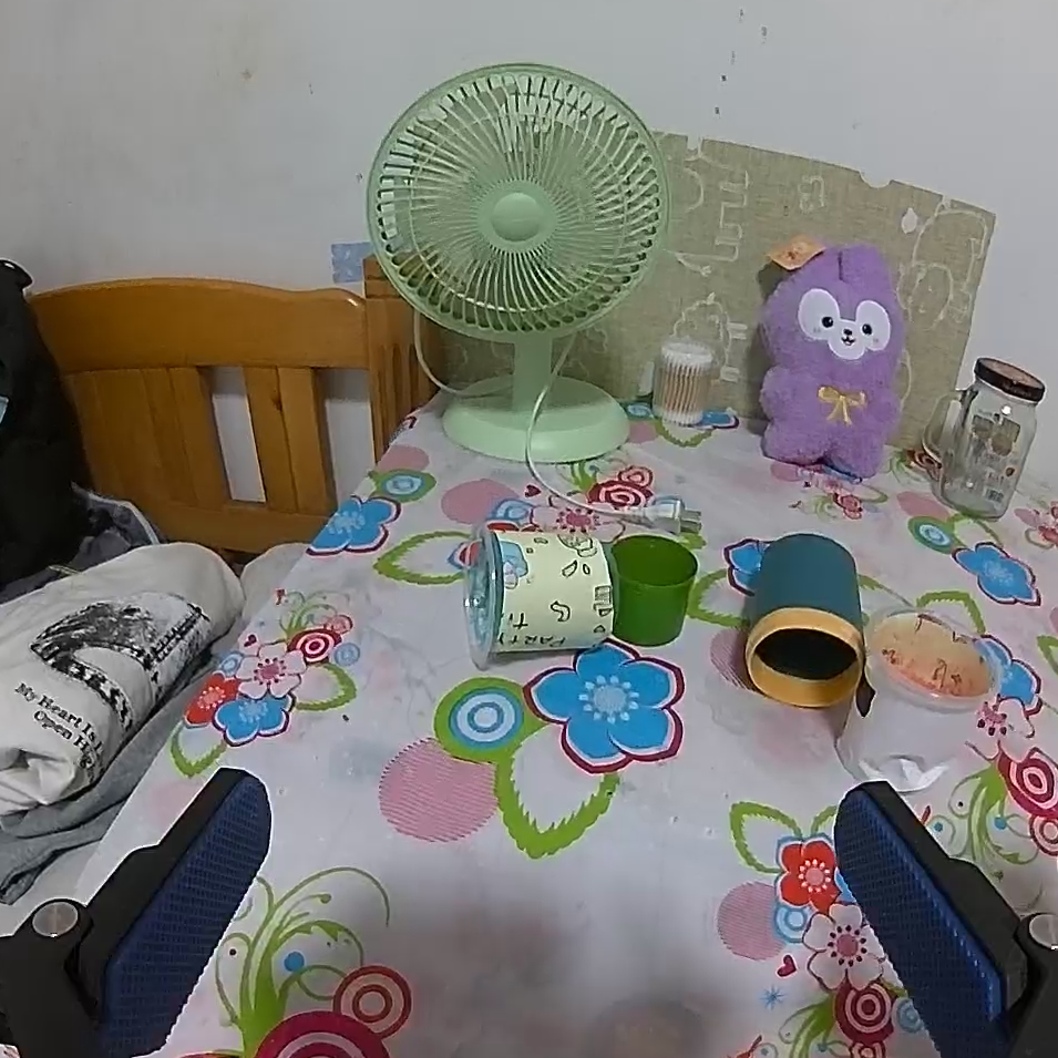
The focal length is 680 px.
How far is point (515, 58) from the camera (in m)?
0.505
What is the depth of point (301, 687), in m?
0.352
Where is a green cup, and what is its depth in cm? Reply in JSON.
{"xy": [655, 569], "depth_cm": 40.9}
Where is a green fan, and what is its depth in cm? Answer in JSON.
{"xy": [520, 184], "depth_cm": 40.2}
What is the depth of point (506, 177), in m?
0.402
